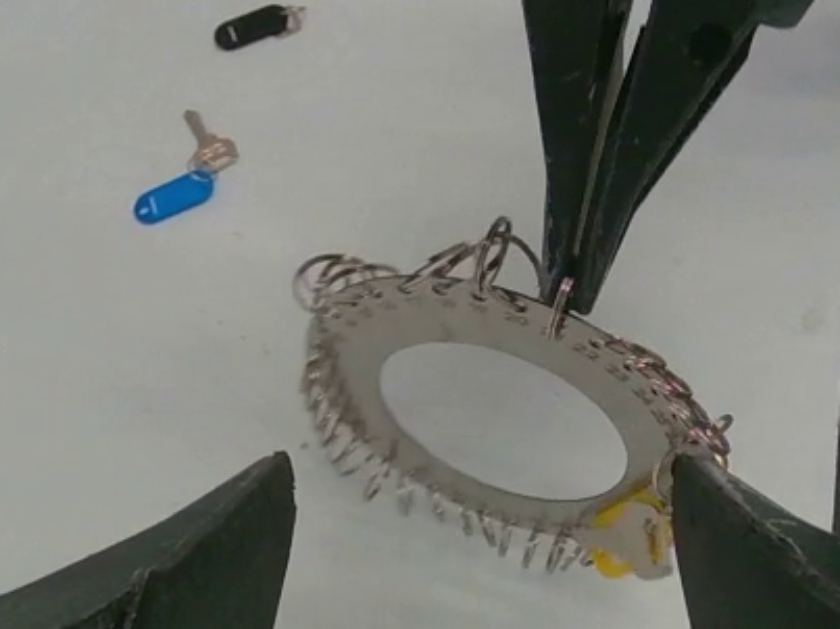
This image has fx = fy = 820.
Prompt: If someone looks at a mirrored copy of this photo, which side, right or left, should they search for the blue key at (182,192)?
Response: Right

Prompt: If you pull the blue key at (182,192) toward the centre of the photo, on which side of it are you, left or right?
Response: Right

